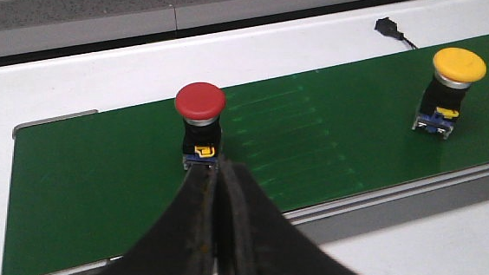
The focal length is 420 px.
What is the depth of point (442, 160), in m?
0.36
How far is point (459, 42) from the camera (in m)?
0.47
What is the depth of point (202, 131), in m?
0.33
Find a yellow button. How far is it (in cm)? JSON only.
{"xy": [458, 64], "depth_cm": 33.7}
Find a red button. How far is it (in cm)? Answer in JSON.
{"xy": [199, 101], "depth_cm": 31.5}
